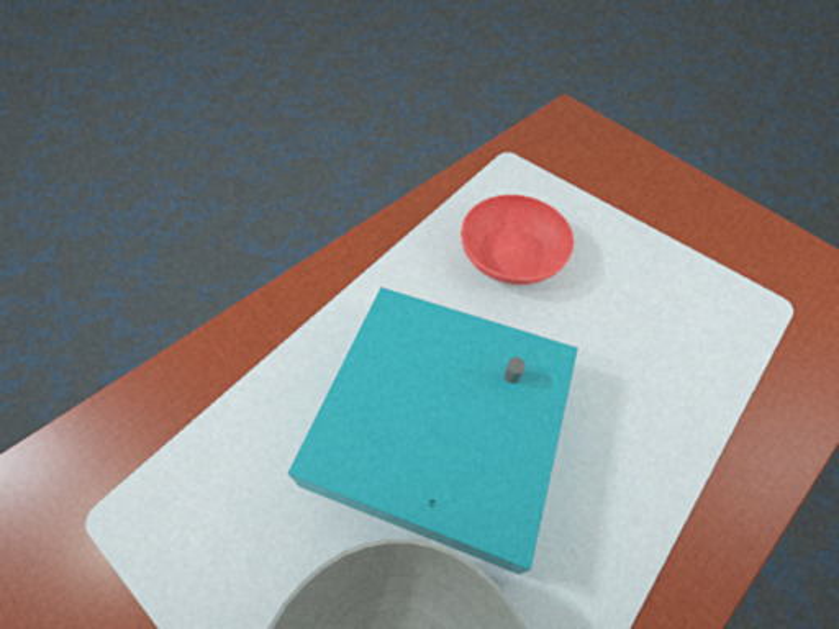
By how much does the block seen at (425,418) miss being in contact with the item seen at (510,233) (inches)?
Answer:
2.5
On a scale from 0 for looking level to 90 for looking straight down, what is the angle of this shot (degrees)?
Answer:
58
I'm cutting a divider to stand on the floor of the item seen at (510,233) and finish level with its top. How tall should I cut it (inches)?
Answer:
1.2
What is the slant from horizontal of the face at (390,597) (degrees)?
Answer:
37
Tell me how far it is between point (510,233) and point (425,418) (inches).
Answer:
10.5
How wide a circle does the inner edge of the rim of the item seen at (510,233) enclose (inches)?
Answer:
4.6
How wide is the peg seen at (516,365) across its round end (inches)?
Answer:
0.6
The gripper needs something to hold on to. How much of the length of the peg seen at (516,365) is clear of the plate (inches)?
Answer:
0.8
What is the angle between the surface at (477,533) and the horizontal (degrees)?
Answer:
0
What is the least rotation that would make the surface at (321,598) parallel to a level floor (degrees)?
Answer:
58
